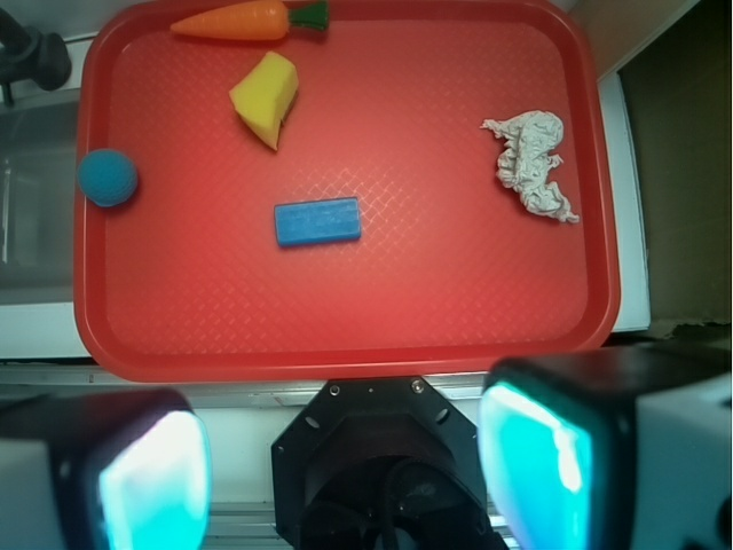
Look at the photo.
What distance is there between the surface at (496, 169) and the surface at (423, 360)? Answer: Roughly 16.4 cm.
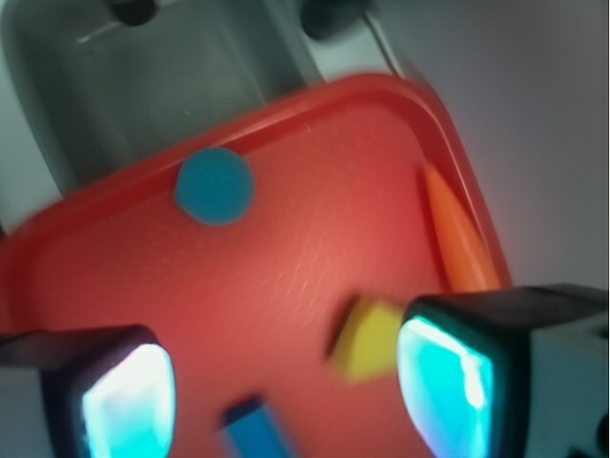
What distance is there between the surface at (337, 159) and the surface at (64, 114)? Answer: Roughly 17.1 cm.
